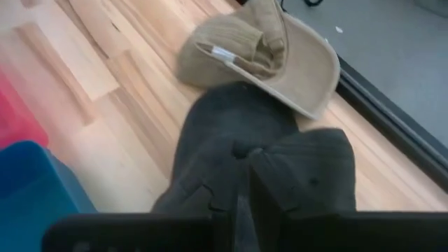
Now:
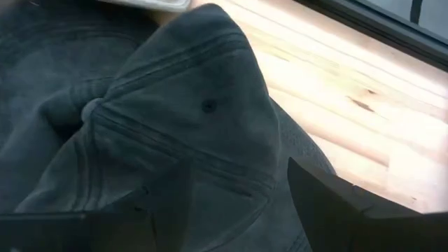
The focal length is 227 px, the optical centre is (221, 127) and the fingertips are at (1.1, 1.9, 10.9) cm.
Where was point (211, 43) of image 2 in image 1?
[331, 149]
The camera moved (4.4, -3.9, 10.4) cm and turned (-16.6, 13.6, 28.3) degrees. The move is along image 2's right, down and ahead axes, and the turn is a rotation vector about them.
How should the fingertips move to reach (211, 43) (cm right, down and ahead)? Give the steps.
Match in image 1: (331, 149)
Lens distortion: small
Without the rotation = (331, 149) rotated by (16.6, -13.6, -28.3) degrees = (257, 45)
Shift in x = 257 - 211 = 46 px
Pixels from centre = 257 - 221 = 36 px
Depth = (focal length * move right - pixels from centre * move ahead) / shift = (227 * 4.4 - 36 * 10.4) / 46 = (998.8 - 374.4) / 46 = 624.4 / 46 = 13.6 cm
Right of the camera = (x - centre x) * depth / focal length = (211 - 221) * 13.6 / 227 = -0.6 cm
Down from the camera = (y - centre y) * depth / focal length = (43 - 127) * 13.6 / 227 = -5.0 cm
From the fingertips = (right, down, depth) - fingertips = (-0.6, -5.0, 13.6) - (1.1, 1.9, 10.9) = (-1.7, -6.9, 2.7) cm
Between the fingers? no
